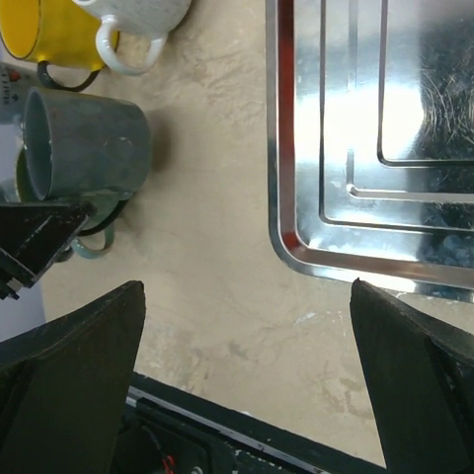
<question>Still short of the mug @ <153, 19> after the jaws advance 0.1 metres straight ahead?</question>
<answer>Yes.</answer>
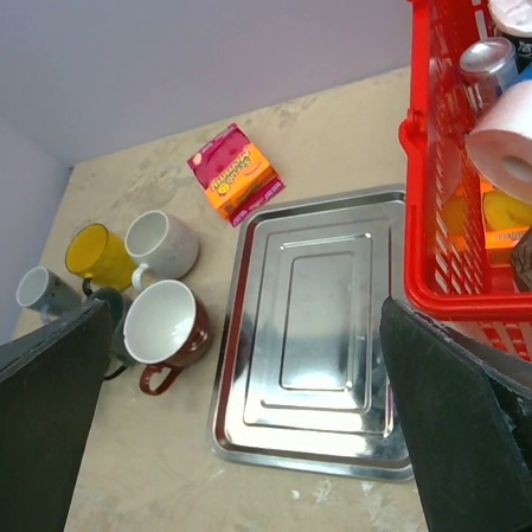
<question>Still short of the tray @ <302, 401> after the jaws advance 0.2 metres straight ahead?</question>
<answer>No.</answer>
